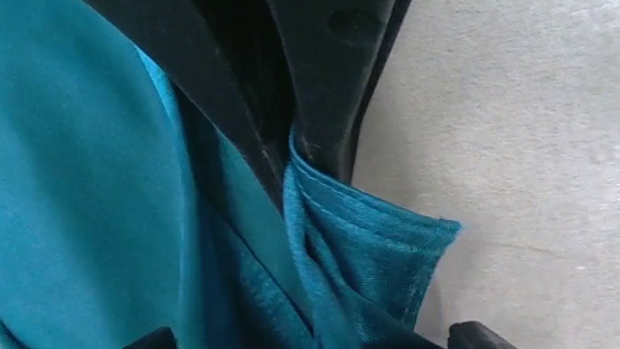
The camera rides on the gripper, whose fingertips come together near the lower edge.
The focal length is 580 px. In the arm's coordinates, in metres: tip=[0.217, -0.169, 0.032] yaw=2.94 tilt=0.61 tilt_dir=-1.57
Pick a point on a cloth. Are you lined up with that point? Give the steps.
Cloth: at (118, 232)
Going straight down, the gripper lands at: (320, 339)
Error right in the image ≈ -0.059 m
Error up in the image ≈ 0.024 m
Image right, in the arm's axes = (cos(yaw), sin(yaw)) = (cos(2.94), sin(2.94)) = (-0.980, 0.200)
Image up, in the arm's axes = (-sin(yaw), cos(yaw)) = (-0.200, -0.980)
Move = error right × image right + error up × image up = -0.059 × (-0.980, 0.200) + 0.024 × (-0.200, -0.980) = (0.053, -0.035) m
New position = tip + move = (0.217, -0.169) + (0.053, -0.035) = (0.270, -0.204) m
Length of the move = √(0.053² + (-0.035)²) = 0.064 m
Lined up (within 0.02 m)? 0.064 ≥ 0.02, so no
